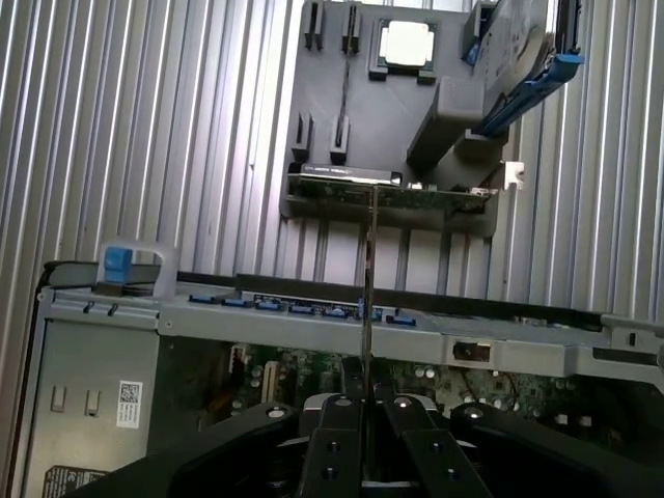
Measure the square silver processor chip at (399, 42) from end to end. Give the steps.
True size ~ 5.0 cm
Opposite edges: (380, 41), (432, 46)
Size in pixels = sqrt((432 - 380)**2 + (46 - 41)**2) = 52 px
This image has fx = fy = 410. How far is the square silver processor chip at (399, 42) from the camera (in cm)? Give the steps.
Distance from the camera = focal length * true size / size in pixels = 410 * 5.0 / 52 = 39.4 cm
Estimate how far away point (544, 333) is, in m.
0.272
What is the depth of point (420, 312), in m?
0.352
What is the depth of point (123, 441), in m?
0.226
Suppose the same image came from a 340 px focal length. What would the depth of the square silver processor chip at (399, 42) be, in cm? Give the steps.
Distance from the camera = focal length * true size / size in pixels = 340 * 5.0 / 52 = 32.7 cm
